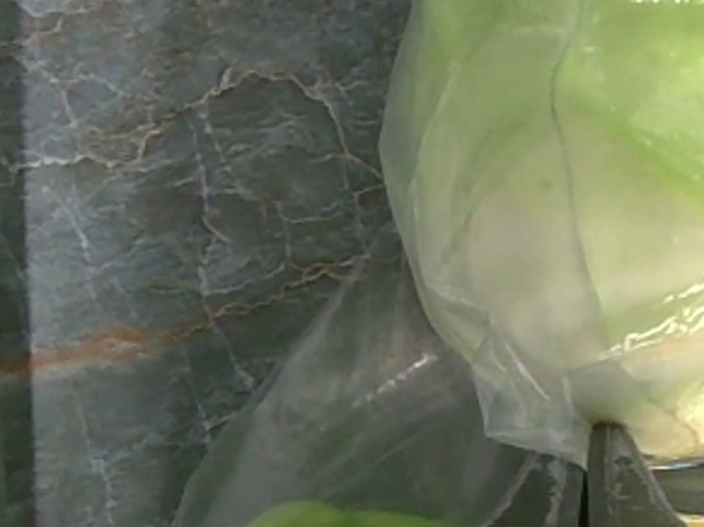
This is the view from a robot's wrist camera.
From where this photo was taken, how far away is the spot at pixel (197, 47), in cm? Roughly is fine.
Approximately 19 cm.
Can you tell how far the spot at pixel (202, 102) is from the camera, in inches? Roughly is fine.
Its depth is about 8 in.
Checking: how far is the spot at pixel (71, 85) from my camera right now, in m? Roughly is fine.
Its depth is about 0.19 m.
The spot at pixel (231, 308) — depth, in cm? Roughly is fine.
Somewhere near 20 cm.
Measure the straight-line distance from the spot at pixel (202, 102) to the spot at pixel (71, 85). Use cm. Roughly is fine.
approx 2 cm
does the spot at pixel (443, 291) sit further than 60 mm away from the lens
Yes
